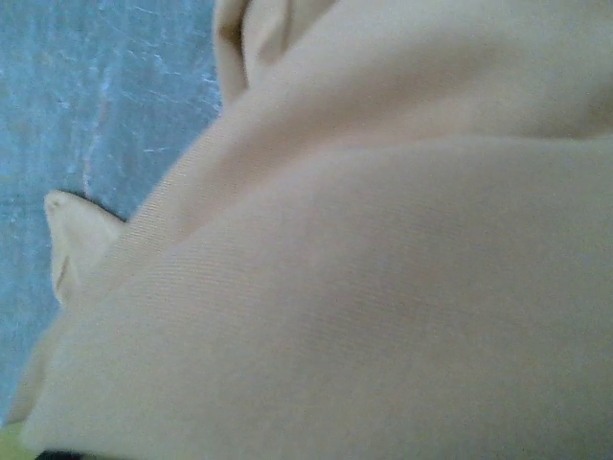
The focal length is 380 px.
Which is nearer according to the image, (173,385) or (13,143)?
(173,385)

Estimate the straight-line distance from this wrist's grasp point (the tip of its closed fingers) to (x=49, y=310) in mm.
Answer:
366

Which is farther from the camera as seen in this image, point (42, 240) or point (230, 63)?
point (42, 240)

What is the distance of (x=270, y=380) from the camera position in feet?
0.222

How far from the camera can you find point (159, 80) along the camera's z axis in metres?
0.210

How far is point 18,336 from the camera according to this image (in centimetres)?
42.1

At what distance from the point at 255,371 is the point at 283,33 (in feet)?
0.352

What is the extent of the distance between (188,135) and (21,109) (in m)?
0.244

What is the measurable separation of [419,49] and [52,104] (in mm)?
315

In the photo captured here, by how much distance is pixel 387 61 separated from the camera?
0.092 metres

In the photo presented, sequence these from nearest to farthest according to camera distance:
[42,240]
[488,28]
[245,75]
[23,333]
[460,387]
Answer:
[460,387] → [488,28] → [245,75] → [42,240] → [23,333]

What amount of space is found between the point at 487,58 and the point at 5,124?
0.441m

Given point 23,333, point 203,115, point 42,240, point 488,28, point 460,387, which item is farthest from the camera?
point 23,333

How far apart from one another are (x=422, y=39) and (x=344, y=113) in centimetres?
2.6

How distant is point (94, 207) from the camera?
0.886ft

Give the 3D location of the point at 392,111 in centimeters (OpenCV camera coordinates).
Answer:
(2.0, -2.9, 9.4)

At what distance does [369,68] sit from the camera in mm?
92

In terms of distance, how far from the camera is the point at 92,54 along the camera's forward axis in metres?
0.250

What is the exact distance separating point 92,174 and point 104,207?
0.027 meters

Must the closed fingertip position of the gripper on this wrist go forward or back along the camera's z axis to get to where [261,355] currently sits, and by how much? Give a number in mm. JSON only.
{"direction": "back", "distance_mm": 24}

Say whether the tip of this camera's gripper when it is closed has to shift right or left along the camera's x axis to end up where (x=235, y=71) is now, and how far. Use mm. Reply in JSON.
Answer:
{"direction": "left", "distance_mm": 29}

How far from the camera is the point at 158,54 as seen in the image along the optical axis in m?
0.208

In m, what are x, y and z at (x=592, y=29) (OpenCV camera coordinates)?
(0.066, -0.046, 0.087)

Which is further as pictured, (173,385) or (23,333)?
(23,333)

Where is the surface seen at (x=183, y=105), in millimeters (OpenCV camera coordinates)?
(-68, -65, 201)

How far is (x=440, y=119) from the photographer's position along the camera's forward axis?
0.092 metres

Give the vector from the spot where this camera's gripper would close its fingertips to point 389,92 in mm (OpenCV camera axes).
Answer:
(19, -69, -1)
